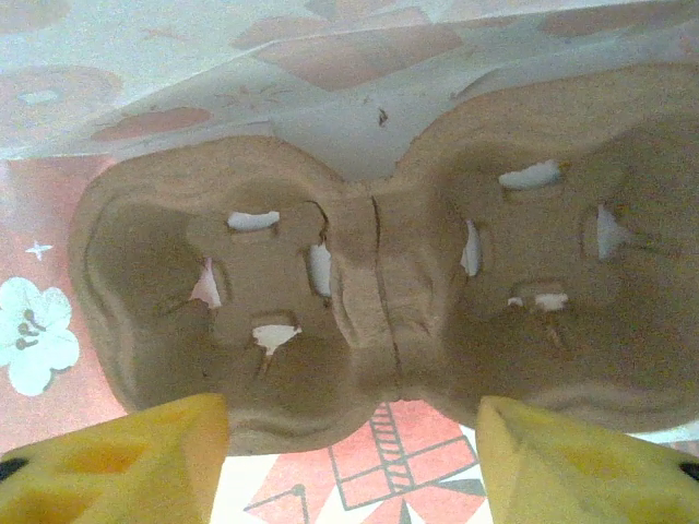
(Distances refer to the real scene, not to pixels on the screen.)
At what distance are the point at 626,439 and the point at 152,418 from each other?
0.270 ft

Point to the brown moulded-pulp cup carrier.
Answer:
(360, 317)

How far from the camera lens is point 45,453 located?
0.066 metres

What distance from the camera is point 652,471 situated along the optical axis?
2.46 inches

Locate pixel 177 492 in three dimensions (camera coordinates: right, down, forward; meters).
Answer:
(-0.028, 0.038, 0.070)

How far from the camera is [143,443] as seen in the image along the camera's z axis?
0.231 ft

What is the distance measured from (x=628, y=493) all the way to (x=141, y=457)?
2.77 inches

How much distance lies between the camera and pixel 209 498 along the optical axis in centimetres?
8.4

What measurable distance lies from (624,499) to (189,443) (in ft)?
0.221

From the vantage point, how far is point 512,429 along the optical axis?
76 mm

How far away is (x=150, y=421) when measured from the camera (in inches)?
3.00

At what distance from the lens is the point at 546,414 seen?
80 millimetres

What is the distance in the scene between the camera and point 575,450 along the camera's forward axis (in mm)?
71

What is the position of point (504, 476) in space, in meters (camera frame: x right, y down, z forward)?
(0.029, 0.040, 0.080)
